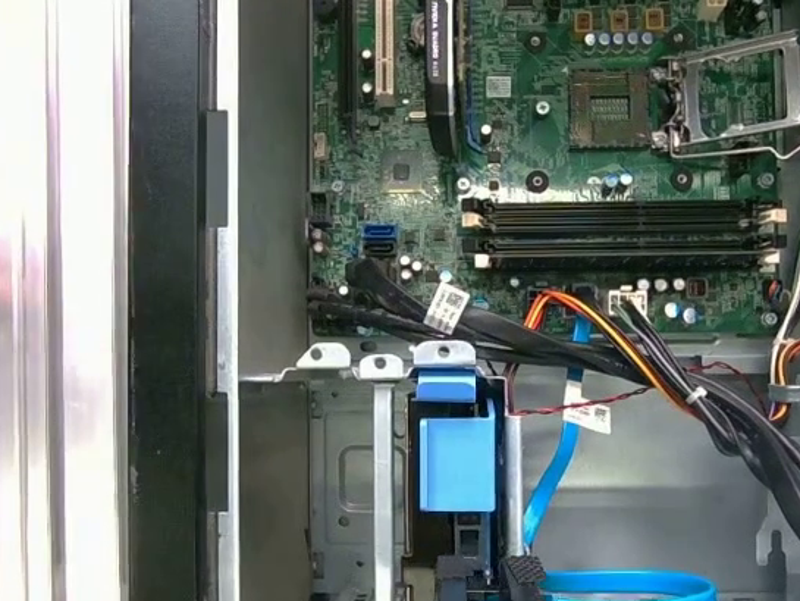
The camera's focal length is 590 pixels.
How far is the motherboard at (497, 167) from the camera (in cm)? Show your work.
True size ≈ 24.3 cm
Edges: (313, 167), (777, 167)
Size in pixels = 777 − 313 = 464 px
Depth = focal length × true size ÷ size in pixels = 590 × 24.3 ÷ 464 = 30.9 cm
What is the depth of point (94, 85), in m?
0.335
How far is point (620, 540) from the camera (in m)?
0.318
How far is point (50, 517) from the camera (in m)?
0.333
